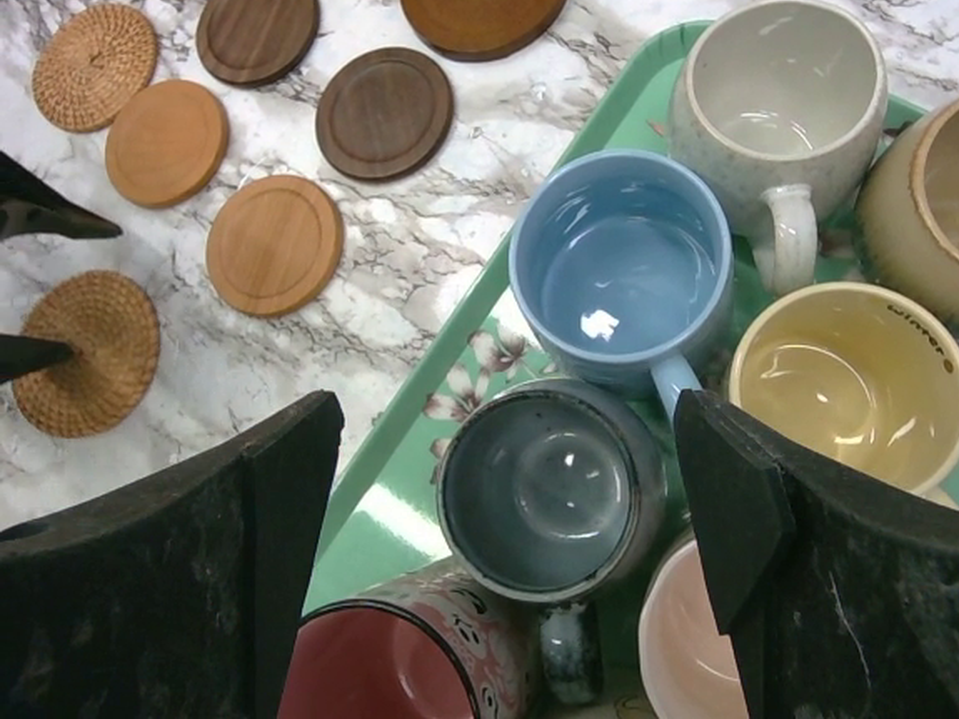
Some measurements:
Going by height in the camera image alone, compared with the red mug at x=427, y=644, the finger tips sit higher.
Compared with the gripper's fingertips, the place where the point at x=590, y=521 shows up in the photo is lower.
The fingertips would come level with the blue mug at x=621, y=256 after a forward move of 6.6 inches.
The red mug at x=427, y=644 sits 4.6 inches from the gripper's fingertips.
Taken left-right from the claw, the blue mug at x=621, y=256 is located 2.1 inches right.
